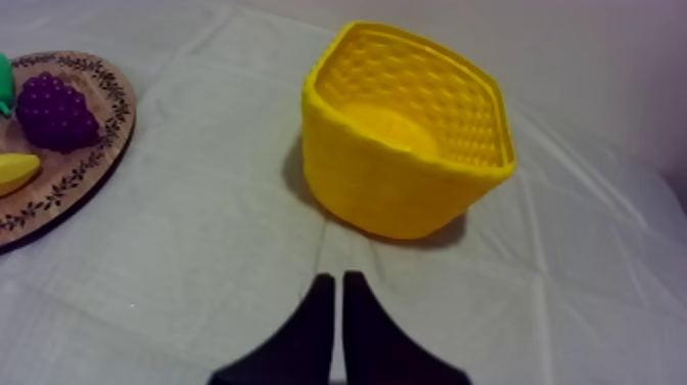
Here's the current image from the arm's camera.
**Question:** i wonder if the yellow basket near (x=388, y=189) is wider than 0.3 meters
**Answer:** No.

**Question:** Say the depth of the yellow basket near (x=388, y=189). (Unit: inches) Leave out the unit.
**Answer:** 11.5

